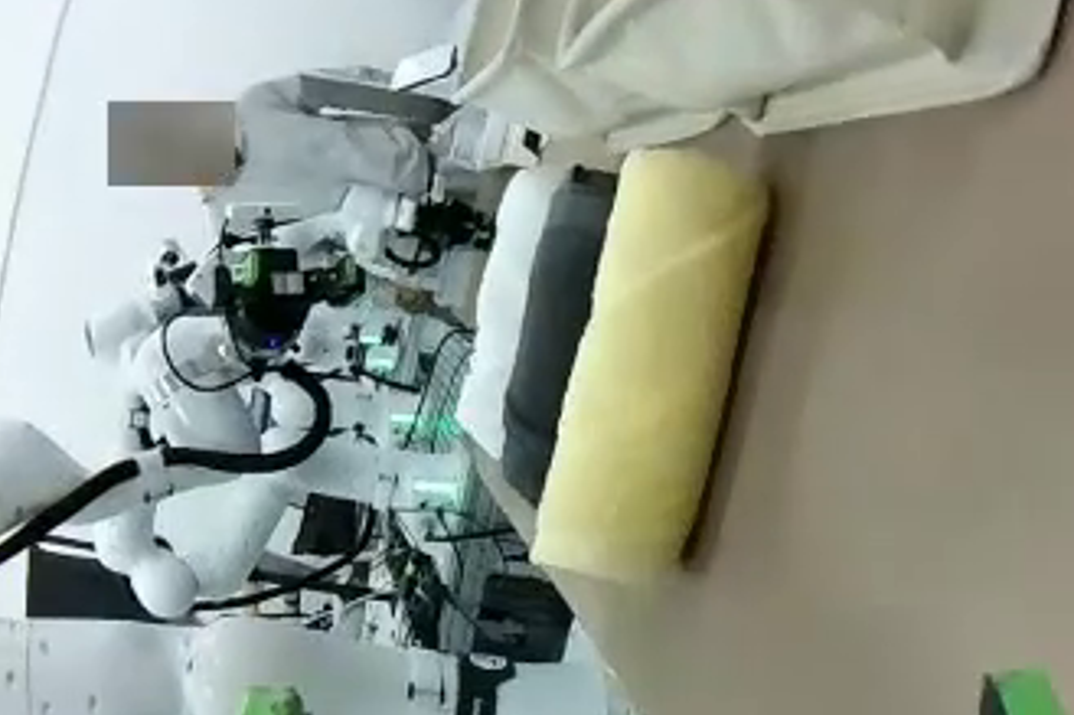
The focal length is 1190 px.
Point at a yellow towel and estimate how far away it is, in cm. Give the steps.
Location: (647, 390)
Edge pixels: (602, 575), (706, 157)
Apparent size = √((706 − 602)² + (575 − 157)²) = 431 px
True size ≈ 20.8 cm
Distance = focal length × true size / apparent size = 1190 × 20.8 / 431 = 57.4 cm
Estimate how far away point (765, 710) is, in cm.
48.8
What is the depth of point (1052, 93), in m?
0.37
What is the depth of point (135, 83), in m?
4.16
